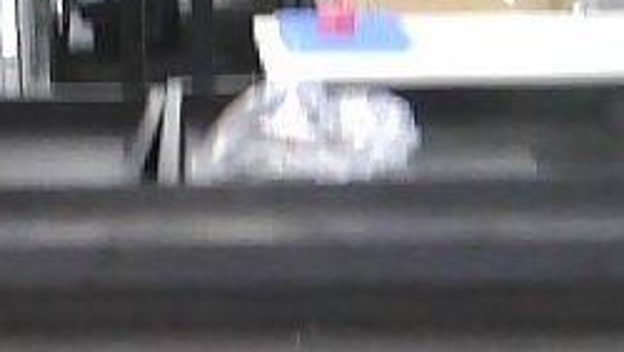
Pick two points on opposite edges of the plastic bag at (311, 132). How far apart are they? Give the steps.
True size ≈ 25.9 cm
Endpoints: (210, 132), (418, 132)
Size in the image = 418 − 210 = 208 px
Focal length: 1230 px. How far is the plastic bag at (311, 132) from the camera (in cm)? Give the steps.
Depth = focal length × true size / size in the image = 1230 × 25.9 / 208 = 153.2 cm
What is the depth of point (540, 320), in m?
0.932
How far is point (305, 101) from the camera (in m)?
1.586
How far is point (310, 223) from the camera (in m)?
1.117
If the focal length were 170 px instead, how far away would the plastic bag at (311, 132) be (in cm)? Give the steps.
Depth = focal length × true size / size in the image = 170 × 25.9 / 208 = 21.2 cm
